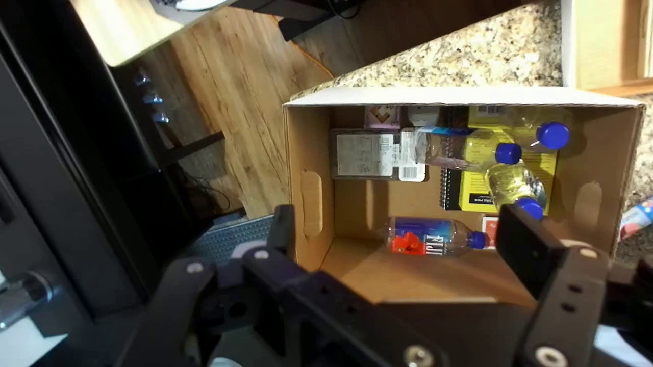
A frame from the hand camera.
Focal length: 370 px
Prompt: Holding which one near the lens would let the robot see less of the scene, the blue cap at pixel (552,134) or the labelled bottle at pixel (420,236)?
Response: the labelled bottle

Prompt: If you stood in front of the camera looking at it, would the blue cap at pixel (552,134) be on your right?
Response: no

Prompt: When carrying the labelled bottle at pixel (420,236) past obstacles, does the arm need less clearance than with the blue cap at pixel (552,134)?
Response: no

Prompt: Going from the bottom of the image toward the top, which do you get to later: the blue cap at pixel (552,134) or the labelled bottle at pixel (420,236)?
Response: the blue cap

